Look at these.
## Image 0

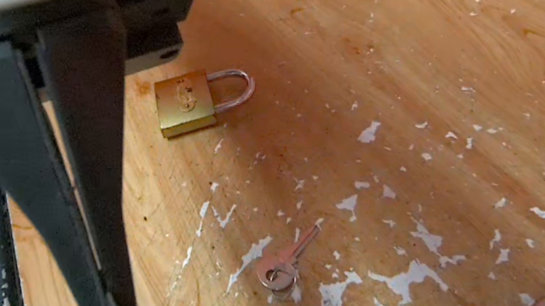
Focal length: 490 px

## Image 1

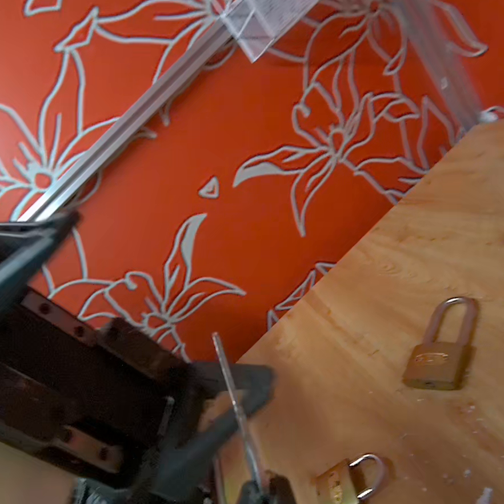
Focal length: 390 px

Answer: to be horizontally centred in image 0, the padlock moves right.
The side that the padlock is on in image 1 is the right.
